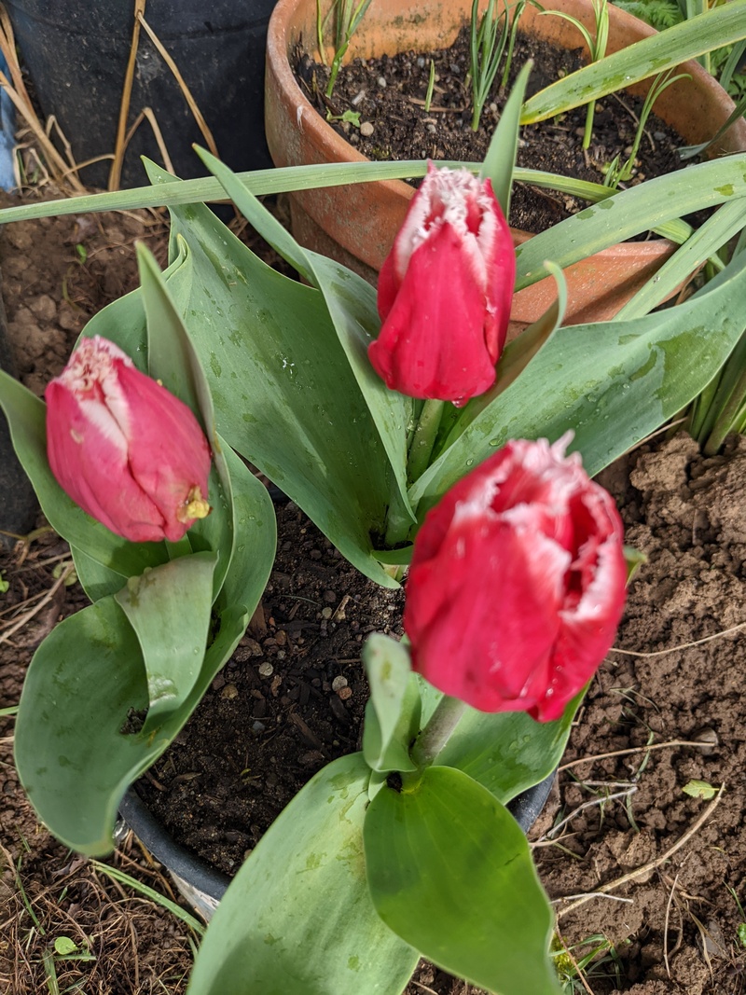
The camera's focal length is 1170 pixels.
Roughly how much farther back than the red tulip bud located at (518, 583) is the black plastic pot located at (218, 881)? -> about 15.6 cm
Is the distance from the camera to the spot at pixel (518, 760) smaller than the distance from the camera to the spot at pixel (706, 776)? -> yes
Can you see whether the spot at pixel (184, 217) or the spot at pixel (475, 329) is farther from the camera? -> the spot at pixel (184, 217)
What is the distance between the green tulip leaf located at (283, 384) and the black plastic pot located at (218, 881), measured point to point? -> about 19.2 cm
Find the depth of the green tulip leaf located at (283, 384). -> about 44.7 cm
